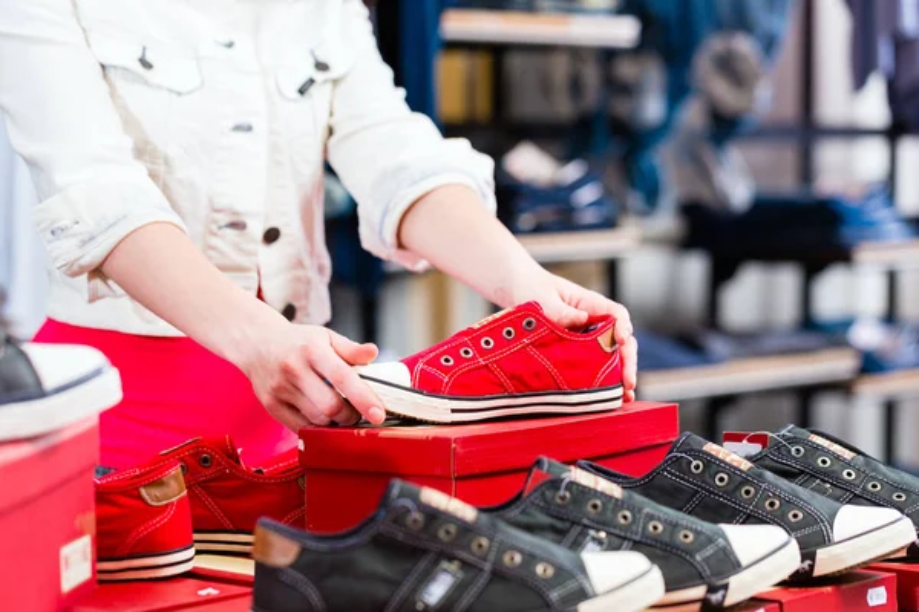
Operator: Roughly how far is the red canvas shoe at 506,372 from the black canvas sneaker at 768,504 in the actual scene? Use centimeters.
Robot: 33
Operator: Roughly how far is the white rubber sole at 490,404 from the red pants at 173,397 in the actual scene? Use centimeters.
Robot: 45
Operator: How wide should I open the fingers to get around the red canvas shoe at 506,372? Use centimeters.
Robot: 10
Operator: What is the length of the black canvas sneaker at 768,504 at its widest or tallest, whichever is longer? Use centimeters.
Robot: 30
